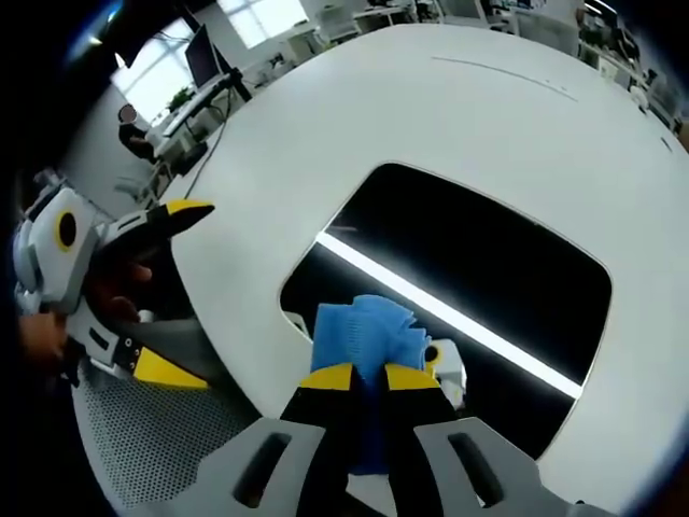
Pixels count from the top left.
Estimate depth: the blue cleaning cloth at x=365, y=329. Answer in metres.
0.112 metres
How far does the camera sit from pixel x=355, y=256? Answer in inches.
6.6 inches
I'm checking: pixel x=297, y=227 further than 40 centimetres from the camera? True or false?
false
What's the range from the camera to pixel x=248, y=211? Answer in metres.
0.240 metres
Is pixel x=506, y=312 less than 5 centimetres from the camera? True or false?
false
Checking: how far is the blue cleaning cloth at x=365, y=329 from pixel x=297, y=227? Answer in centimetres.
12.8 centimetres
